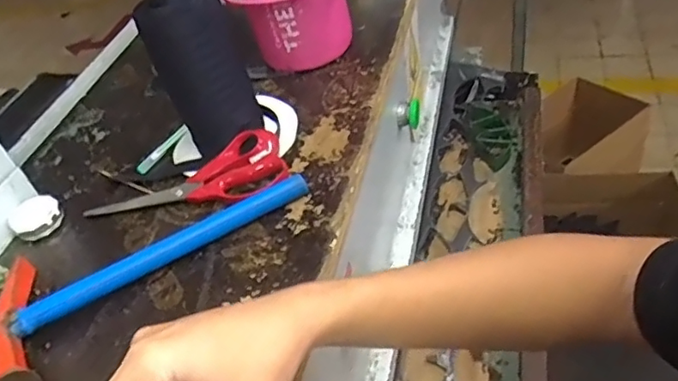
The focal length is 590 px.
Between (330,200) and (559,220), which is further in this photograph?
(559,220)

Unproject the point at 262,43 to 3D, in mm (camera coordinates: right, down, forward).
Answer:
(-94, -179, 719)

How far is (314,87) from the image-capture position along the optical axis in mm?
688

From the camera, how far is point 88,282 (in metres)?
0.493

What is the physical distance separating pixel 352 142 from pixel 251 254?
15.9cm

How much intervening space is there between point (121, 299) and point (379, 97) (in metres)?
0.335

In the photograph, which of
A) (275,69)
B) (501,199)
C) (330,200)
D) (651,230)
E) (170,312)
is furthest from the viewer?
(651,230)

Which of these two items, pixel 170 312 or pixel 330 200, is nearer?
pixel 170 312

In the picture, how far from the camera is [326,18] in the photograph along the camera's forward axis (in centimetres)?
66.9

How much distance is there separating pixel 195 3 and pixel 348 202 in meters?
0.220

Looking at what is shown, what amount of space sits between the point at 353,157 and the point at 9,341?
329 mm

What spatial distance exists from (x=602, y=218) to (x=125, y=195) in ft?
5.354

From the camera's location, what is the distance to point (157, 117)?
728 millimetres

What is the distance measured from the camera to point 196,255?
51.8cm

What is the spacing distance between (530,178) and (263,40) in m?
0.468

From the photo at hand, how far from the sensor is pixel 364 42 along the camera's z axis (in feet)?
2.582

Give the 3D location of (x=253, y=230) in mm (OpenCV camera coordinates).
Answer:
(-76, 36, 526)

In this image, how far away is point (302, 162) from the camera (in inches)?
22.99

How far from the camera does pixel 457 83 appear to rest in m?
1.184

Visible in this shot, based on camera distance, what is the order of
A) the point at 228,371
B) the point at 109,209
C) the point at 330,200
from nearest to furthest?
1. the point at 228,371
2. the point at 330,200
3. the point at 109,209

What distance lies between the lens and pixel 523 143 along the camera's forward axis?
3.314 feet

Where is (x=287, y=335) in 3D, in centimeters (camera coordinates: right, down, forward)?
(-2.9, 8.1, 33.0)

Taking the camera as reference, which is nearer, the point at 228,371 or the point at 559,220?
the point at 228,371
